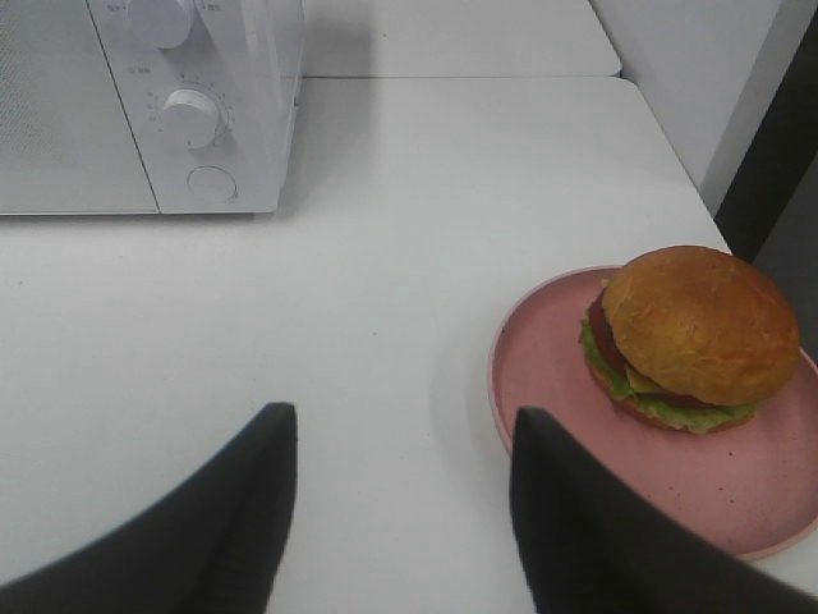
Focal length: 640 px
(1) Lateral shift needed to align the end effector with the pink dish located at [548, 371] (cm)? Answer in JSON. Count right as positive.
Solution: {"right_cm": 9.6}
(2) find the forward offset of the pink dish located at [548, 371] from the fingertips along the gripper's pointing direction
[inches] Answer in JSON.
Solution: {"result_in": 10.4}
